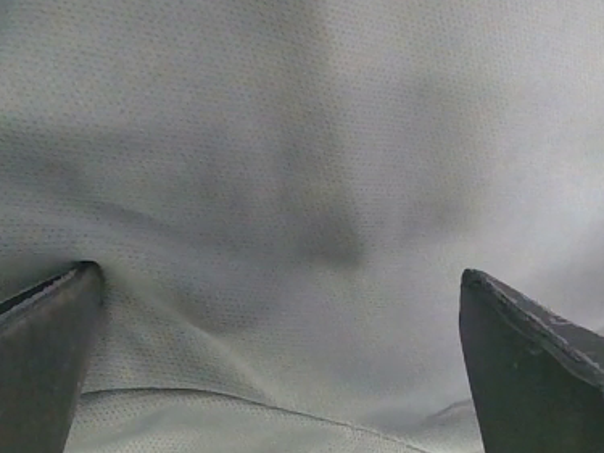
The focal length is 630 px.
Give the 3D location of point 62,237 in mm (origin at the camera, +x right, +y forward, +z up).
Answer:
(-53, 140, -2)

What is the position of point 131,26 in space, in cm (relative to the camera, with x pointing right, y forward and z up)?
(-3.5, 12.8, 4.1)

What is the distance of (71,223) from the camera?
0.140 m

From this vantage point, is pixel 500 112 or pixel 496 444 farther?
pixel 500 112

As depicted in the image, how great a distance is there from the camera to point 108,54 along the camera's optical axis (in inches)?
5.08

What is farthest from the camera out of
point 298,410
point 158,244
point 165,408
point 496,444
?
point 298,410

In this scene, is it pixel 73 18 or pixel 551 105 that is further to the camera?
pixel 551 105

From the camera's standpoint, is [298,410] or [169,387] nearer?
[169,387]

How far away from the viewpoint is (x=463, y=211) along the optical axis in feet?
0.618

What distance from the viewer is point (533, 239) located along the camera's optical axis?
0.208m

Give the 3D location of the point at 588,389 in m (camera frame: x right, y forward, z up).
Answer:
(0.037, 0.082, -0.021)

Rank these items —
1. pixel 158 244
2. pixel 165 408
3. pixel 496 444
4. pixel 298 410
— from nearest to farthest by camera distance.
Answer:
pixel 496 444
pixel 158 244
pixel 165 408
pixel 298 410

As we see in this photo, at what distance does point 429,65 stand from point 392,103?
0.53 inches

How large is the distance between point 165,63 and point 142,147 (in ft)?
0.064

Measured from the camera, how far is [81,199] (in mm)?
140

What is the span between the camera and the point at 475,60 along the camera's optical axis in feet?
0.543

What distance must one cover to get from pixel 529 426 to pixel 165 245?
0.295 feet

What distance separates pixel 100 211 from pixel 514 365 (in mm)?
93

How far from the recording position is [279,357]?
18.4cm

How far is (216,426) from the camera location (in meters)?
0.184

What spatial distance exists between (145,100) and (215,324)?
6.3 centimetres

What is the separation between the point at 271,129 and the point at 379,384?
98 mm

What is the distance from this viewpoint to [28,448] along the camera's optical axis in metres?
0.114
